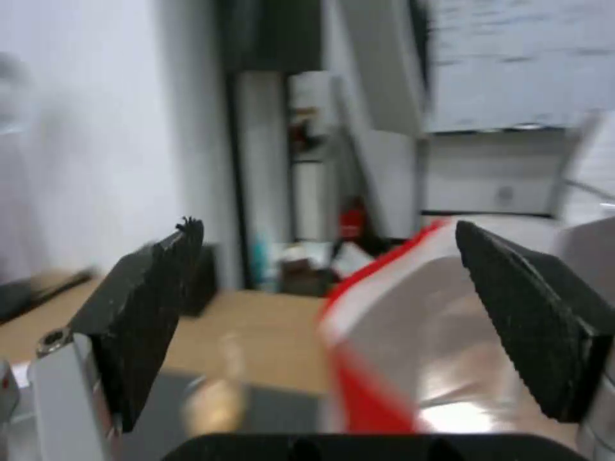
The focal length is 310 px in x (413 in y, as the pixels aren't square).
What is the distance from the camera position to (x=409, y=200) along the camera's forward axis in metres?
2.826

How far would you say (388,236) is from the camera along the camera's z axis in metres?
2.966

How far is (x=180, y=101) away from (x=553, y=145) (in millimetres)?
2851

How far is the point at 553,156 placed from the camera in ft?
8.159

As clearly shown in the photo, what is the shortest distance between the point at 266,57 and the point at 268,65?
0.76 inches

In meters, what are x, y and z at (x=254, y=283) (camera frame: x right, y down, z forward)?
(-0.178, 0.134, 1.024)

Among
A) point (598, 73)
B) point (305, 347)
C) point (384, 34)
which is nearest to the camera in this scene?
point (305, 347)

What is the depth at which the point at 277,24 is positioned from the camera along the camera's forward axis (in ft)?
3.115

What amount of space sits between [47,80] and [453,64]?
7.948ft

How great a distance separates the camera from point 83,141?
0.777 metres

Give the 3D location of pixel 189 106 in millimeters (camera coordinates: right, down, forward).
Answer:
(-296, -231, 779)

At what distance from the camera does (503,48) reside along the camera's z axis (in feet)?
7.350

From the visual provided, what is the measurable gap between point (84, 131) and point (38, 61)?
15.5 cm

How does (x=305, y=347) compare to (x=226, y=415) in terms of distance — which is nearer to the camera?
(x=226, y=415)

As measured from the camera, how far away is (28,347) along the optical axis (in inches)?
25.70

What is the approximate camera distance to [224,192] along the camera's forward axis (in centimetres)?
94.8

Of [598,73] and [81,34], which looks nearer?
[81,34]

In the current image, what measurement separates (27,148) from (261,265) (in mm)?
697

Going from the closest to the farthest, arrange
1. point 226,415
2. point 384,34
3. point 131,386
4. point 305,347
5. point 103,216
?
point 131,386
point 226,415
point 305,347
point 103,216
point 384,34

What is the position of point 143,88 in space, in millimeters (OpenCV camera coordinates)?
(-373, -240, 701)

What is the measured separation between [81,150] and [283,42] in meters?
0.615

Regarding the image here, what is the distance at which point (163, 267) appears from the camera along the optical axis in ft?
0.318

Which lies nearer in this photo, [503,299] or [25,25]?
[503,299]
